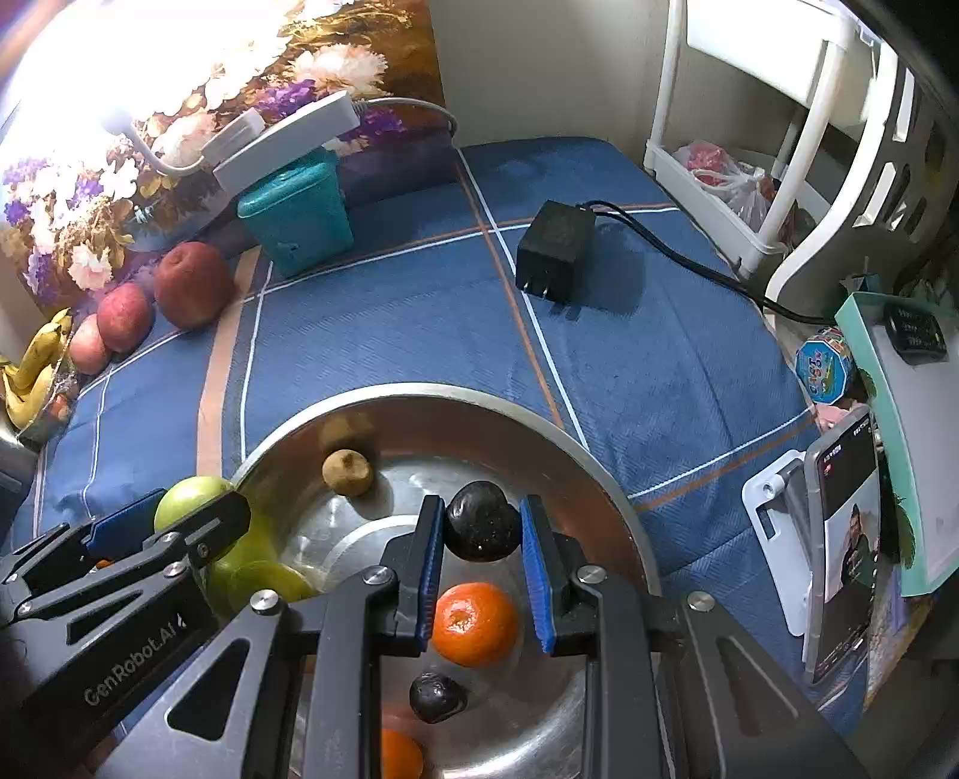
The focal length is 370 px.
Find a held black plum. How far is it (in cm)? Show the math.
Pixel: (482, 521)
Endpoints: (483, 480), (483, 562)
Apparent size = 562 − 480 = 82 px
Actual size ≈ 2.7 cm
Depth = focal length × actual size / apparent size = 370 × 2.7 / 82 = 12.2 cm
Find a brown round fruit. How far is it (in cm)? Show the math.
Pixel: (347, 473)
Endpoints: (325, 458), (372, 488)
Apparent size = √((372 − 325)² + (488 − 458)²) = 56 px
Actual size ≈ 2.9 cm
Depth = focal length × actual size / apparent size = 370 × 2.9 / 56 = 19.2 cm
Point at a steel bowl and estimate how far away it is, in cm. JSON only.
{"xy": [606, 479], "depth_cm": 15.7}
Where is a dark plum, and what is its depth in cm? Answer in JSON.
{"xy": [437, 697], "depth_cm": 13.1}
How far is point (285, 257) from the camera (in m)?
0.26
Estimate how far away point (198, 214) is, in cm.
25.0
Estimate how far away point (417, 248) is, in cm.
27.0
